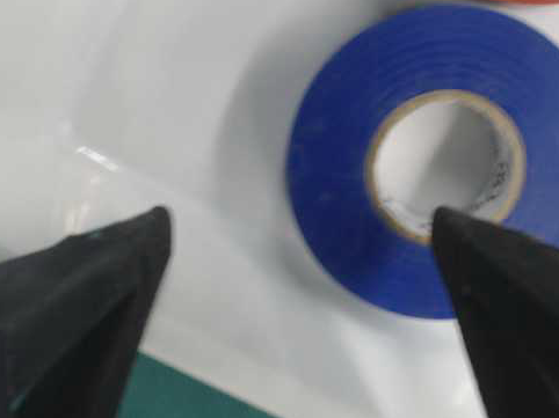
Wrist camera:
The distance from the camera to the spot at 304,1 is 7.3 in.
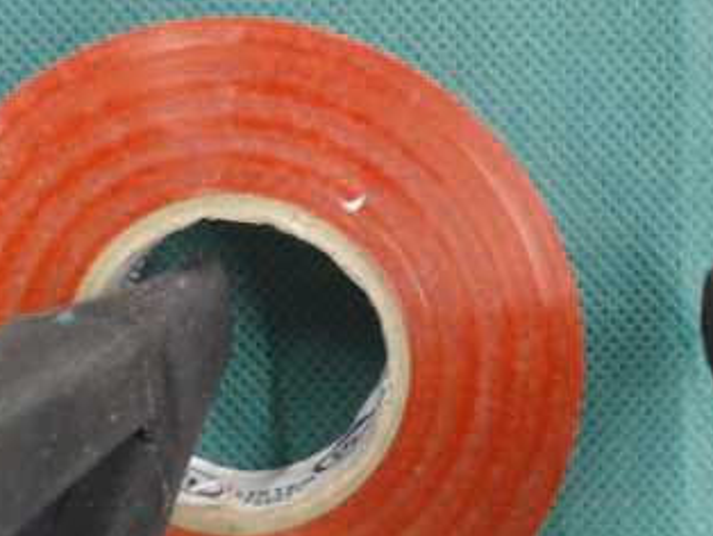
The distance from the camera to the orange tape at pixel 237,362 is 6.7 in.
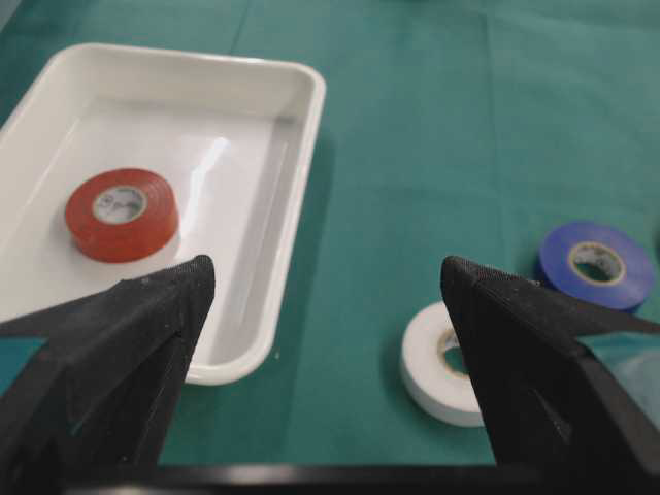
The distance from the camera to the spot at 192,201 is 19.1 in.
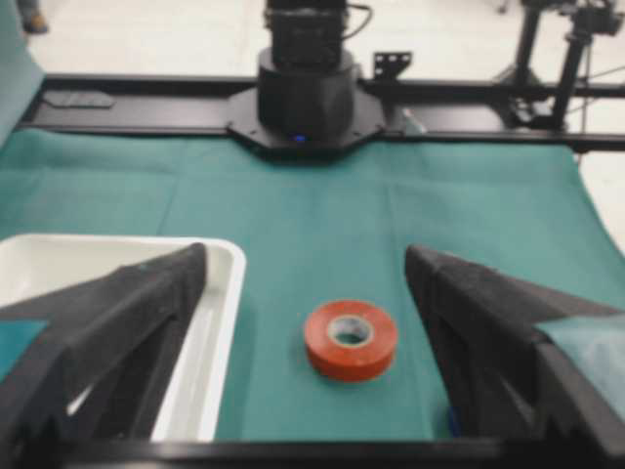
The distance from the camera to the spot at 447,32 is 129.2 in.
